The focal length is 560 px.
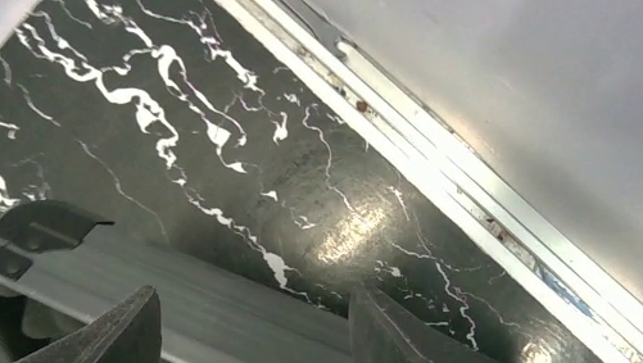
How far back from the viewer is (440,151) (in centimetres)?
42.6

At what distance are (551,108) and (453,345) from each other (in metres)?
0.22

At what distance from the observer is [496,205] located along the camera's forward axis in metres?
0.41

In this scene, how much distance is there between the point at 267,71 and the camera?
0.42m

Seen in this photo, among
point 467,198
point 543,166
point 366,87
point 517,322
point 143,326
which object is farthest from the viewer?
point 366,87

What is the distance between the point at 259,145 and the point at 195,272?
208 mm

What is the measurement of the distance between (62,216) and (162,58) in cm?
23.4

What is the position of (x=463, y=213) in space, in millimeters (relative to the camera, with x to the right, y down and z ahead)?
(100, 23, 405)

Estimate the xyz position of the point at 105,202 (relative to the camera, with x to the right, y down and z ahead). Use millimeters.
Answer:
(-171, 16, 426)

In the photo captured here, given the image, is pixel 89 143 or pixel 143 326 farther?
pixel 89 143

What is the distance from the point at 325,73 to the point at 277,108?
1.82 inches

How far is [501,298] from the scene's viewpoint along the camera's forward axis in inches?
15.26

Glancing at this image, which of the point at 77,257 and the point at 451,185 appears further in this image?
the point at 451,185

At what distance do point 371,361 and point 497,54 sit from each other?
212mm

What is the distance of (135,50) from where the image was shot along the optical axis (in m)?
0.44

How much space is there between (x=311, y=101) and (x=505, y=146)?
13.8 centimetres

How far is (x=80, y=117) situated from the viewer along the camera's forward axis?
0.44 m

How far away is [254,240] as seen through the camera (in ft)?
1.34

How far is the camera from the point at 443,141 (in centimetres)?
43.0

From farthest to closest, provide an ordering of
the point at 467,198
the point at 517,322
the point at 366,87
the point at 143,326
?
the point at 366,87 > the point at 467,198 > the point at 517,322 > the point at 143,326

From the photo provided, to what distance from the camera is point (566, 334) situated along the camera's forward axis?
38.1 centimetres

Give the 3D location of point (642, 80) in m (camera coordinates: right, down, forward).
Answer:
(0.119, -0.037, 0.223)
